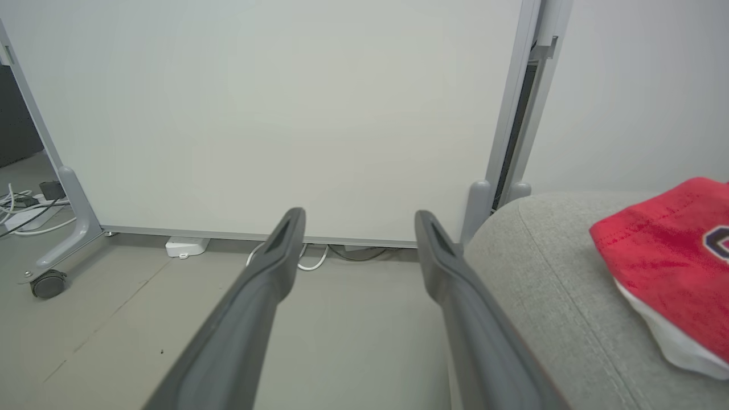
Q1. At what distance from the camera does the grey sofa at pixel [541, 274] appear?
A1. 21.3cm.

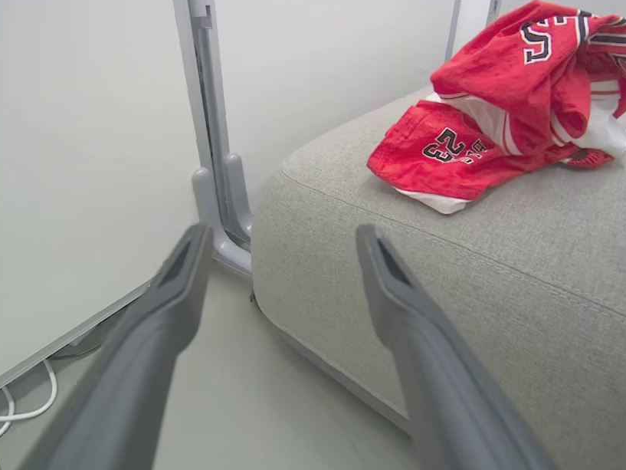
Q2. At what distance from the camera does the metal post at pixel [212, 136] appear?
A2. 67.7cm.

